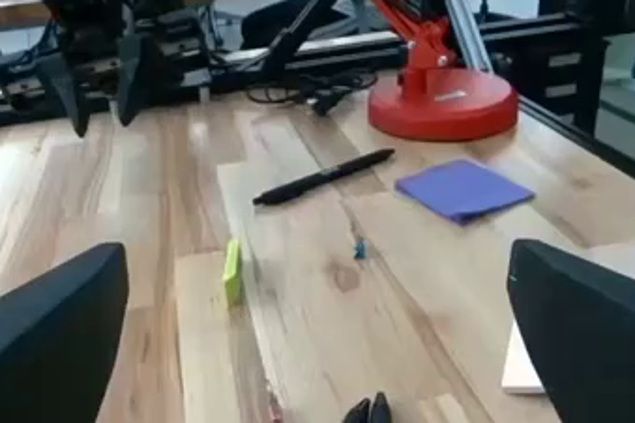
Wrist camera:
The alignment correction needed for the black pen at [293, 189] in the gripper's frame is 0.4 centimetres right and 13.5 centimetres down.
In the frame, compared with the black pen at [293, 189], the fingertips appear lower.
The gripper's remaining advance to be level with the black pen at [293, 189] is 37.0 centimetres.
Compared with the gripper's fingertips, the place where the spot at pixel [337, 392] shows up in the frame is lower.
